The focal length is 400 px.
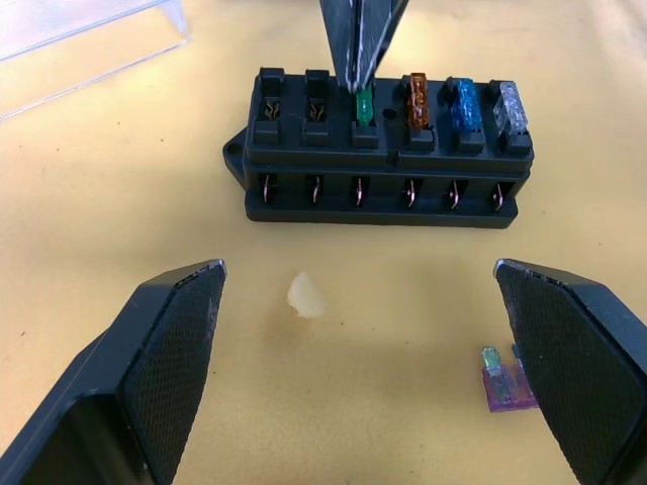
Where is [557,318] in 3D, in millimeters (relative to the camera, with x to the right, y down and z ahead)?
(45, 15, 76)

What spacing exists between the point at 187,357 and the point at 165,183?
90 millimetres

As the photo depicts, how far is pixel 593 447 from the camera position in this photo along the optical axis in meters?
0.066

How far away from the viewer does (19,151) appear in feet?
0.503

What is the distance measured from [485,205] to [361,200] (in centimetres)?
4.4

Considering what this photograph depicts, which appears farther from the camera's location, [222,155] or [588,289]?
[222,155]

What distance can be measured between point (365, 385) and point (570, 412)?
54 mm

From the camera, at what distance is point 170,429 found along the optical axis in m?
0.067

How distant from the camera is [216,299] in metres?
0.094

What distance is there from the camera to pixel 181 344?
72 mm

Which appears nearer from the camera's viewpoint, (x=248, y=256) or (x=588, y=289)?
(x=588, y=289)

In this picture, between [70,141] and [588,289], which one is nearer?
[588,289]

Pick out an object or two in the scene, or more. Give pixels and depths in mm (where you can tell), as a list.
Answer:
- clear cover [91, 40]
- green fuse [363, 106]: 125 mm

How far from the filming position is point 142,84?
171 millimetres

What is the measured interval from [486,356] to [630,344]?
0.192ft

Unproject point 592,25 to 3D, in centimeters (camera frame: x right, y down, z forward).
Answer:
(13.9, -11.0, 20.1)

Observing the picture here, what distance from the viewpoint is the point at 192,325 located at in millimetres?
78

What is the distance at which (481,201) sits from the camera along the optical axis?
0.140 metres
